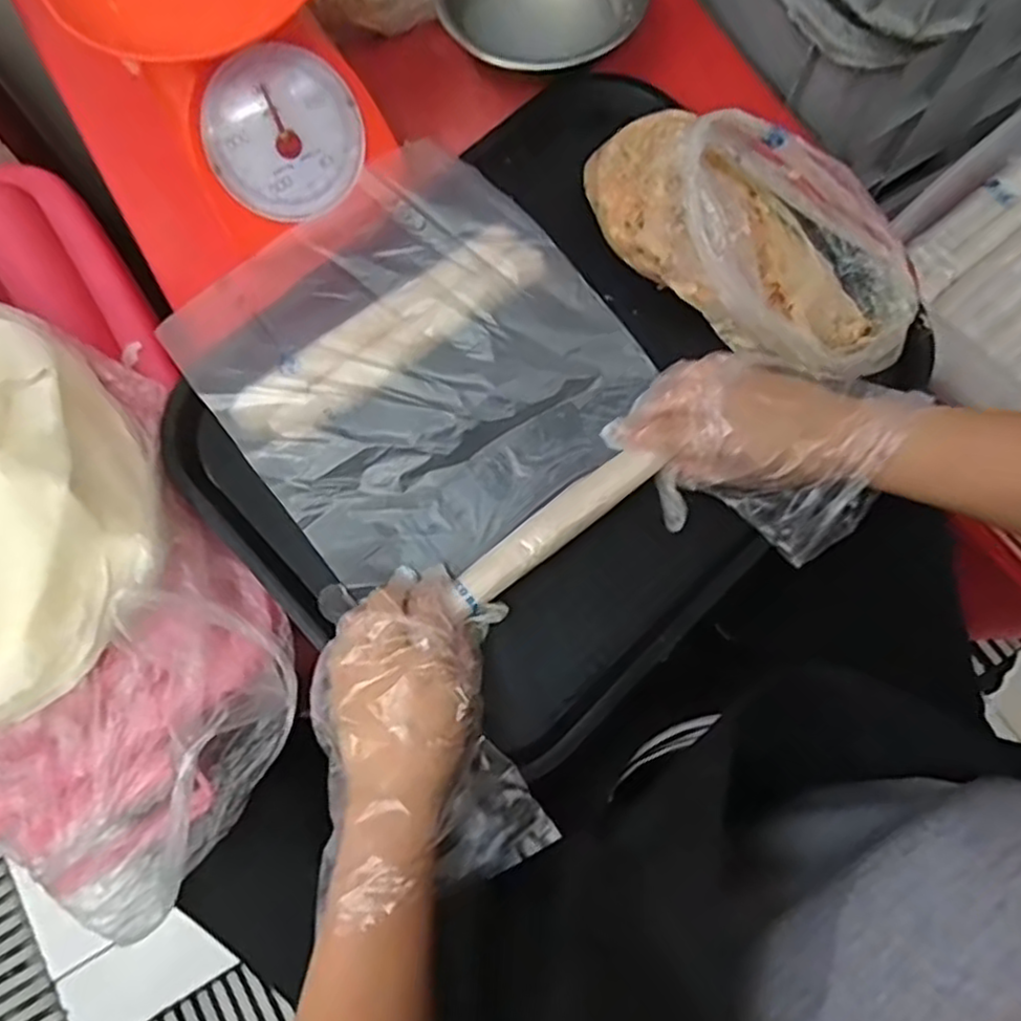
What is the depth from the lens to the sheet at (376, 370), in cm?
49.2
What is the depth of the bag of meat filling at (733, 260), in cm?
46.6
